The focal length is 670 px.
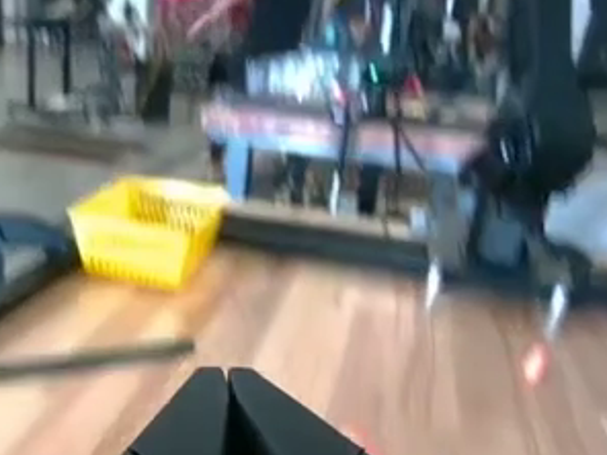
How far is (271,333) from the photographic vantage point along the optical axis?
0.51 m

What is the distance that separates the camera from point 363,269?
676 mm

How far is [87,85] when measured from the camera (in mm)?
4819

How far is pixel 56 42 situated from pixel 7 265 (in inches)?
183.14

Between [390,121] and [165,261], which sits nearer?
[165,261]

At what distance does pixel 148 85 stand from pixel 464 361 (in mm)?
4680

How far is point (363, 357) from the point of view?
496mm

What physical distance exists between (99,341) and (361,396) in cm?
18.5

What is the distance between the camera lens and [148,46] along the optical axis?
15.776 ft

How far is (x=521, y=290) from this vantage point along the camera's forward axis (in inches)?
25.49

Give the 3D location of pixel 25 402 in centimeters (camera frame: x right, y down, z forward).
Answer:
(-16.6, 10.5, 36.9)

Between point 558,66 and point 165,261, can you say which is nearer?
point 165,261

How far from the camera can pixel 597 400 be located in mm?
483

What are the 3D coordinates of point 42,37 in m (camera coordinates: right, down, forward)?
(-1.906, -1.392, 4.699)

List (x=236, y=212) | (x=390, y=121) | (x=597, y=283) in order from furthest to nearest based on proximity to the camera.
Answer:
(x=390, y=121) → (x=236, y=212) → (x=597, y=283)

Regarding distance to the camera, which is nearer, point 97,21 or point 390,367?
point 390,367

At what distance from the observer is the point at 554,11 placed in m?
0.60

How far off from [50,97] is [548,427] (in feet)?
16.24

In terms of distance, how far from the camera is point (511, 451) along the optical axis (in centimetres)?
40.5

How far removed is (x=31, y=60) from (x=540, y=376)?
493.0 centimetres

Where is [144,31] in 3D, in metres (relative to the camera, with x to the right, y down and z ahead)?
(-1.156, -1.410, 4.785)

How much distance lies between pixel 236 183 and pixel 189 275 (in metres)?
1.17

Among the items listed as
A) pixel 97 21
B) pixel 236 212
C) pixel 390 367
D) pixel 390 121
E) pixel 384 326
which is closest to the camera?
pixel 390 367
